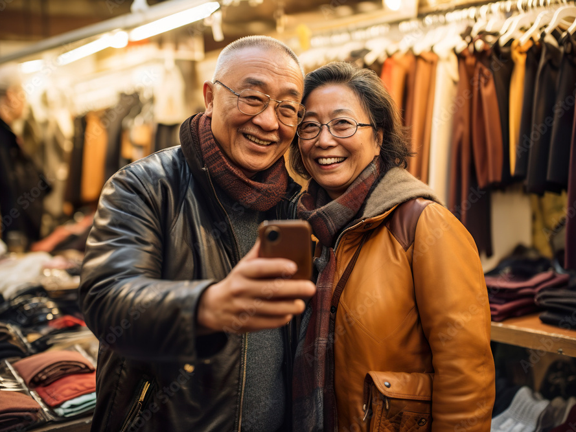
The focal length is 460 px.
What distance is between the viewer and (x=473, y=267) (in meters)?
1.40

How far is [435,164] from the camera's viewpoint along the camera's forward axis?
2.76m

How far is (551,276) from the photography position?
2.41 meters

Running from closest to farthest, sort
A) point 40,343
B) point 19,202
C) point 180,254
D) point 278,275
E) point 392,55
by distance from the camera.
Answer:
point 278,275 < point 180,254 < point 40,343 < point 392,55 < point 19,202

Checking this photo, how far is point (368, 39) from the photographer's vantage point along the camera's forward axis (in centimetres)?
359

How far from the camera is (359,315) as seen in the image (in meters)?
1.43

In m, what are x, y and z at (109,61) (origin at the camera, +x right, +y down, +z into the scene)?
(-2.24, -1.94, 5.75)

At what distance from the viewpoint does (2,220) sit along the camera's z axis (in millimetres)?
4664

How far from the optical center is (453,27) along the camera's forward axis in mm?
2982

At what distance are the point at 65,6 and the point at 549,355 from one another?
6.86m

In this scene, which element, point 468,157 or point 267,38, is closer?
point 267,38

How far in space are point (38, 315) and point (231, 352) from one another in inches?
70.1

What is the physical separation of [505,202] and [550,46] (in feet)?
2.83

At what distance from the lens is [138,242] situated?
3.74 ft

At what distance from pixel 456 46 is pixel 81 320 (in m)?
2.76

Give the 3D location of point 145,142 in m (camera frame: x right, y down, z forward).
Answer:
(-1.53, -0.79, 4.89)

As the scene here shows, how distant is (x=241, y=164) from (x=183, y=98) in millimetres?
3731

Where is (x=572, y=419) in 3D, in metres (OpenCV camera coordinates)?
(1.28, 0.92, 2.05)

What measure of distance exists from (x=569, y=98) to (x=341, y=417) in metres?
1.88

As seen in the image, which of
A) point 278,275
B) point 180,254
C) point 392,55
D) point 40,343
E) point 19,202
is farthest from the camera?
point 19,202

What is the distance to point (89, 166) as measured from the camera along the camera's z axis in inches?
215

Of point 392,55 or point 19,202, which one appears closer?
point 392,55

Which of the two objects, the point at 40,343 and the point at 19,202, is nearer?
the point at 40,343
